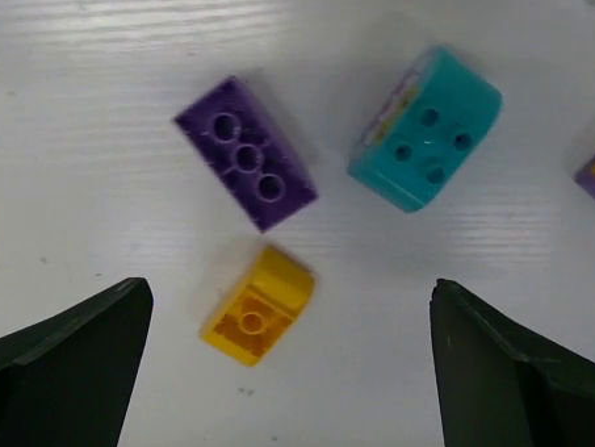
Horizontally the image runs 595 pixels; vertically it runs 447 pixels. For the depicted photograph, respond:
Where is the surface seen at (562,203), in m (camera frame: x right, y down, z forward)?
(0.128, -0.010, 0.248)

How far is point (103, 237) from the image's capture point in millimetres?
259

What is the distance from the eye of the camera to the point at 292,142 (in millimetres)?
239

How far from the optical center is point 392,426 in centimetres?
30.5

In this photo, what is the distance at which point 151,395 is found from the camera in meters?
0.298

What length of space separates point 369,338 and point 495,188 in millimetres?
103

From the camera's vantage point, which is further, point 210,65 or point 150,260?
point 150,260

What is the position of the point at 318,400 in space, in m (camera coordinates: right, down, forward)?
(0.012, 0.103, 0.299)

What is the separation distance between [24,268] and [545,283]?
27.1 cm

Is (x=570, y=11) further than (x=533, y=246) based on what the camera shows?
No

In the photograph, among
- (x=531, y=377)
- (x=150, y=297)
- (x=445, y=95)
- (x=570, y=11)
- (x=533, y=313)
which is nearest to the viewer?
(x=531, y=377)

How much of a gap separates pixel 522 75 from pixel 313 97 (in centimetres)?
9.2

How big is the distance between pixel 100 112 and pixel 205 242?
3.07 inches

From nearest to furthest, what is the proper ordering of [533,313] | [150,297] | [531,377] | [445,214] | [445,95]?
[531,377]
[150,297]
[445,95]
[445,214]
[533,313]

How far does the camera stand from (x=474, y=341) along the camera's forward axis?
102 millimetres

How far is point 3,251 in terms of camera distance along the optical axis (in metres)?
0.263

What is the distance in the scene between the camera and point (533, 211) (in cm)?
25.0

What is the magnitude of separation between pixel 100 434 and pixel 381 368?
19.8 centimetres

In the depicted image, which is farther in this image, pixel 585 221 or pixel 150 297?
pixel 585 221

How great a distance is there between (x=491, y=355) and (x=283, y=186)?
0.144m

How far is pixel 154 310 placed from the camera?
0.905 ft

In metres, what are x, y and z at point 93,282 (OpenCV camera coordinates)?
(-0.107, 0.031, 0.269)

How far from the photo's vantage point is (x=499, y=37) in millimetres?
220
